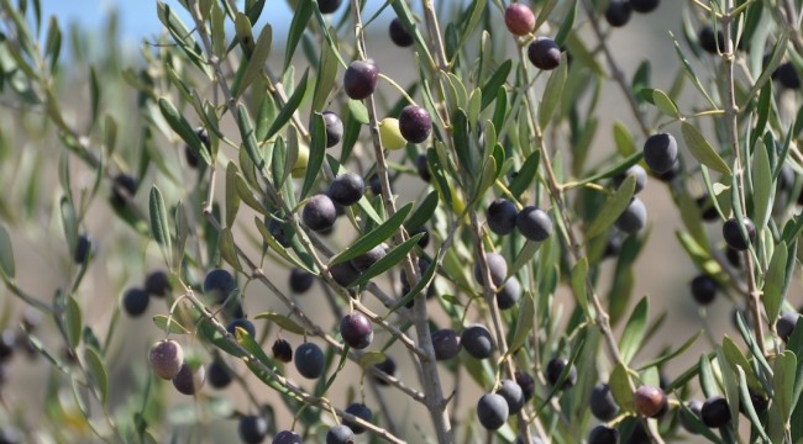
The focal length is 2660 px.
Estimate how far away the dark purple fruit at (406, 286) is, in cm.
126.0
